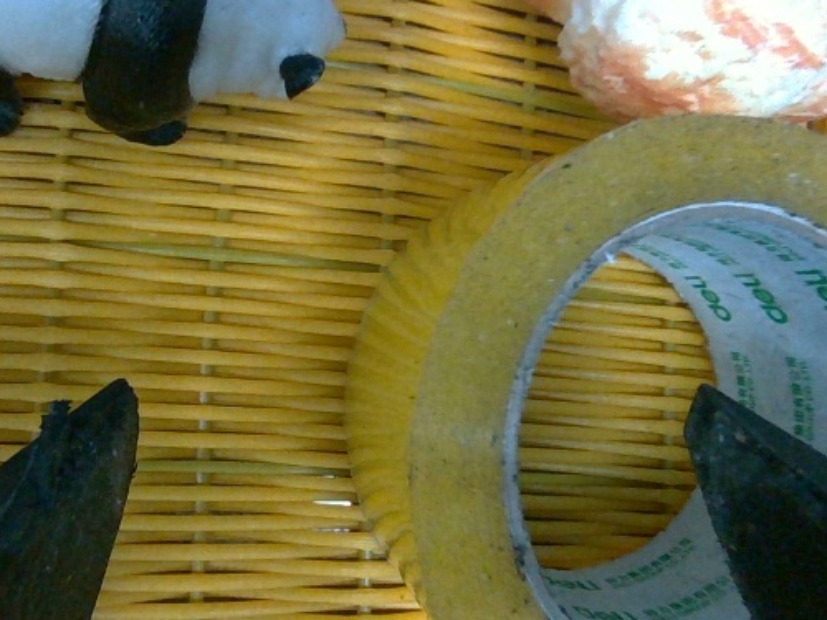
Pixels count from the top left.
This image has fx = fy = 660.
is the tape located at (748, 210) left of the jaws nope
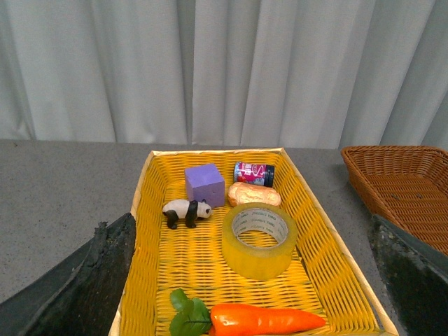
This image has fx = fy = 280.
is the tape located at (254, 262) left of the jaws nope
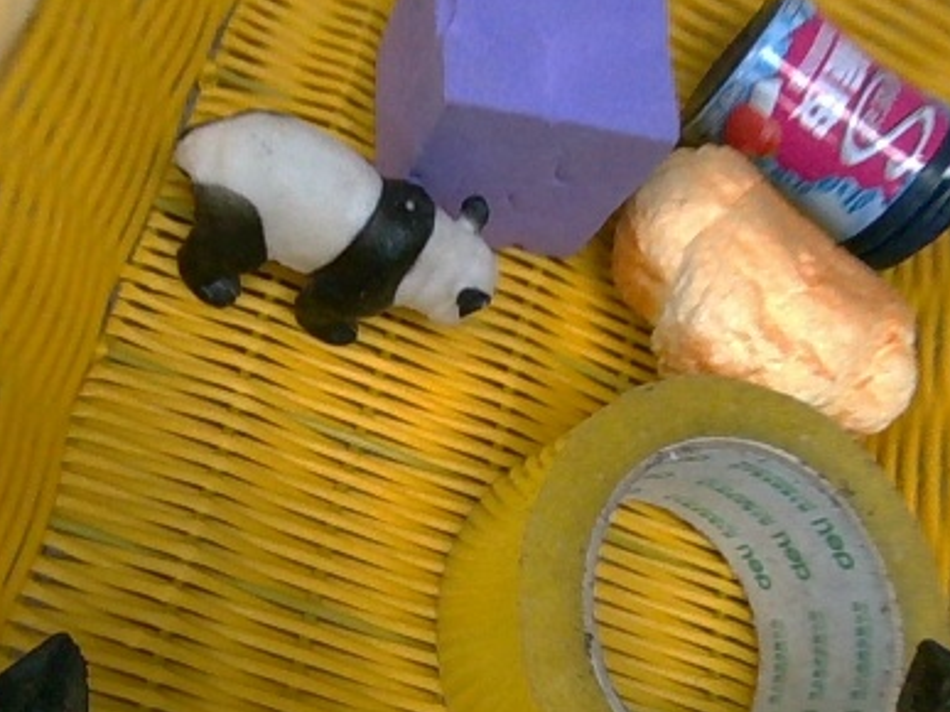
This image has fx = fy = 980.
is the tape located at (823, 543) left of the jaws nope
